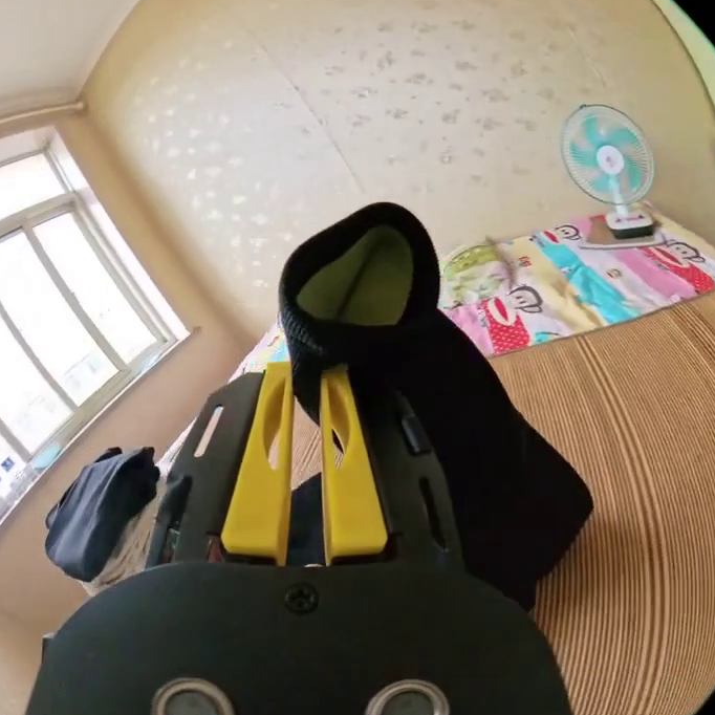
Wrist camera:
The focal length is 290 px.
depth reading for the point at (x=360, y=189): 1.19 m
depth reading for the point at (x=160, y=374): 1.45 m
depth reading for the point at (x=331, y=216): 1.30 m
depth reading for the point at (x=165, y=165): 1.29 m
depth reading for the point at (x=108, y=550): 0.35 m
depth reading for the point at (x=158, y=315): 1.62 m
